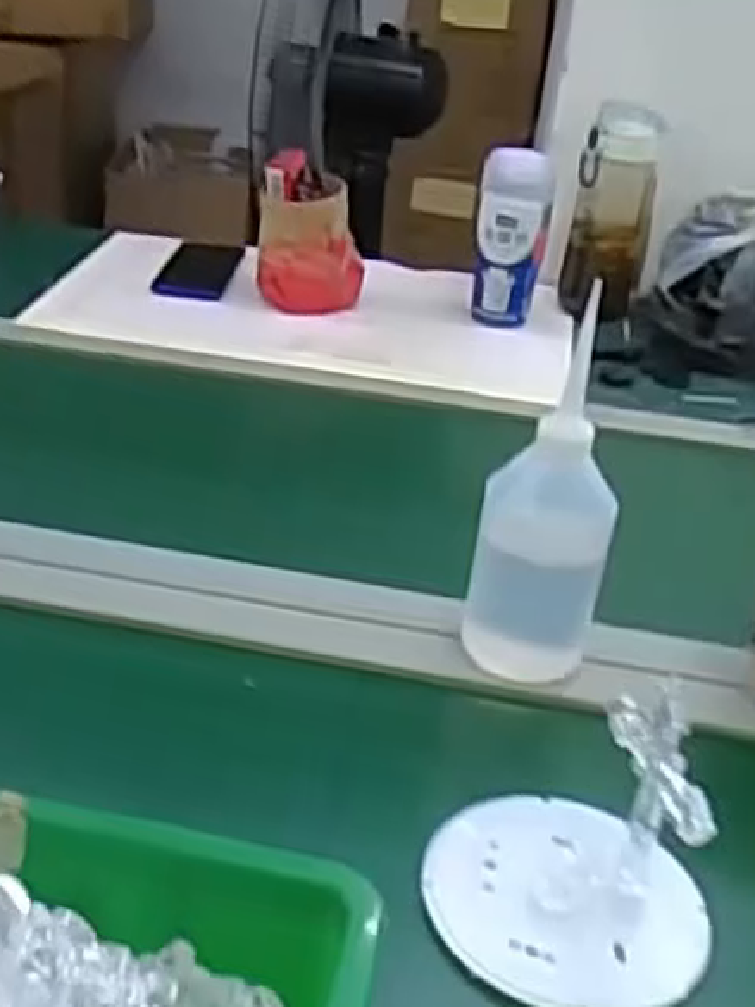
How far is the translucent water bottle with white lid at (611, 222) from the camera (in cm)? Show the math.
Edges: (638, 105), (602, 319)
Real span ≈ 21.3 cm
Span in pixels = √((638 - 602)² + (319 - 105)²) = 217 px
Focal length ≈ 1250 px
Depth = focal length × real span / span in pixels = 1250 × 21.3 / 217 = 122.7 cm
